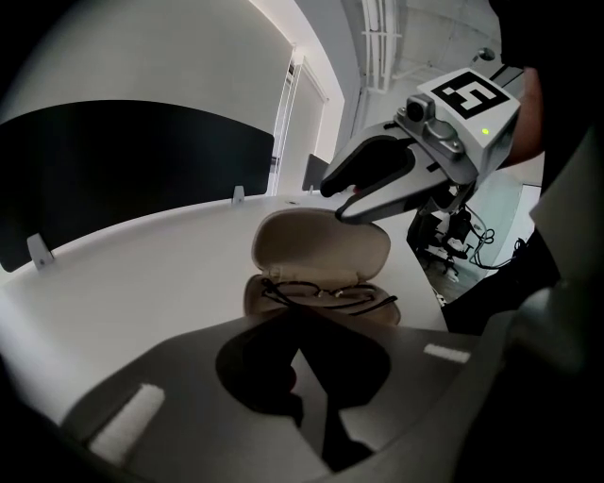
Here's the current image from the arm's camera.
Which one is less deep in the scene, the surface at (230,228) or the surface at (300,265)? Answer in a sentence. The surface at (300,265) is closer.
Which one is less deep in the scene, the surface at (397,267) or the surface at (324,281)? Answer in a sentence. The surface at (324,281) is closer.
Which one is less deep in the scene, the surface at (302,151) or the surface at (366,191)? Answer in a sentence. The surface at (366,191) is closer.
Camera-to-surface at (371,214) range? I need it in meters. Tell me briefly. 0.116 m from the camera.
